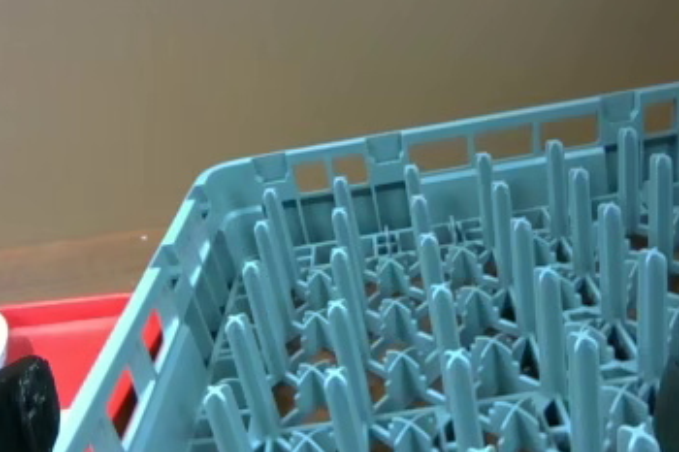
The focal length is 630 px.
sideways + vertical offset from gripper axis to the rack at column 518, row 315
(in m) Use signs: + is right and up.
(0.097, -0.174)
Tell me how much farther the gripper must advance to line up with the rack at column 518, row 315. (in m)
0.238
